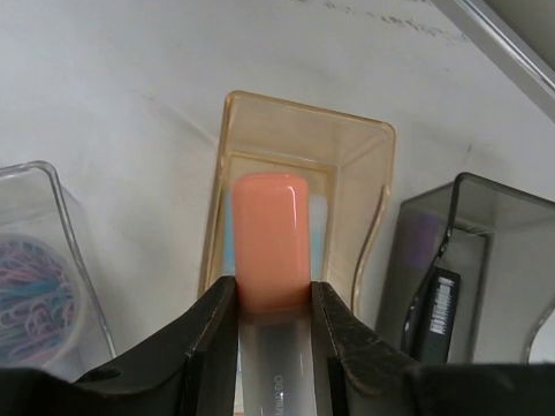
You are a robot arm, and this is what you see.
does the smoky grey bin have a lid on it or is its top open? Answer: its top is open, with no lid on it.
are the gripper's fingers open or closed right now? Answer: closed around an object
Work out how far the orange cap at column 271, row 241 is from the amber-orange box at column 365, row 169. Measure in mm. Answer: 114 millimeters
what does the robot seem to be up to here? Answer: it seems to be putting an orange-topped item into the amber bin or lifting it out.
